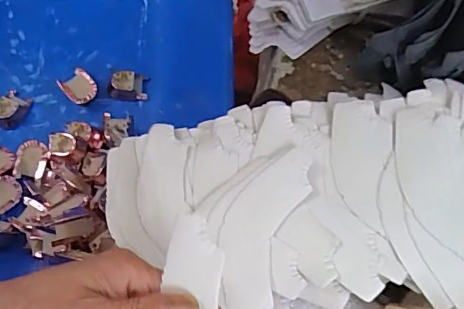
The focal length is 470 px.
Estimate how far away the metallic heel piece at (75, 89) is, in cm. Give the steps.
Edge pixels: (70, 76), (91, 101)
True span: about 4.4 cm
Span in the image = sqrt((91 - 70)^2 + (101 - 76)^2) = 33 px
Depth = focal length * true span / span in the image = 470 * 4.4 / 33 = 62.7 cm
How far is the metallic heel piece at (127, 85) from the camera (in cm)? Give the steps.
Edge pixels: (109, 84), (145, 84)
True span: about 4.9 cm
Span in the image = 145 - 109 = 36 px
Depth = focal length * true span / span in the image = 470 * 4.9 / 36 = 64.0 cm
